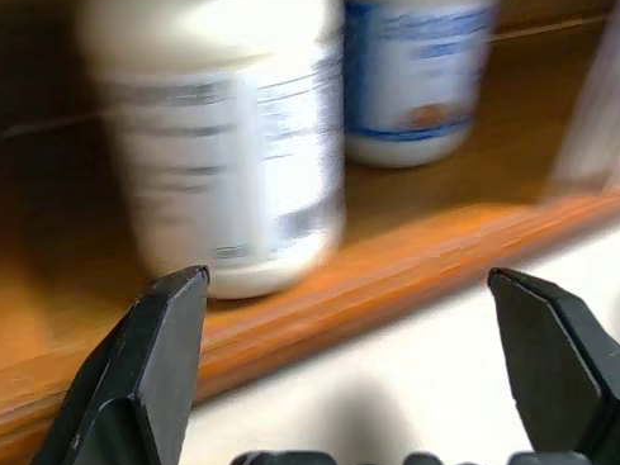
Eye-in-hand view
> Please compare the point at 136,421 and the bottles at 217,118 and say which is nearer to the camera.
the point at 136,421
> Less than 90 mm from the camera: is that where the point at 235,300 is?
nope
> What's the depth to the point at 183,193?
124 mm
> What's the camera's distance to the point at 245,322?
134 mm
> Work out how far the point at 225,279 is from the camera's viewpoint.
136 mm
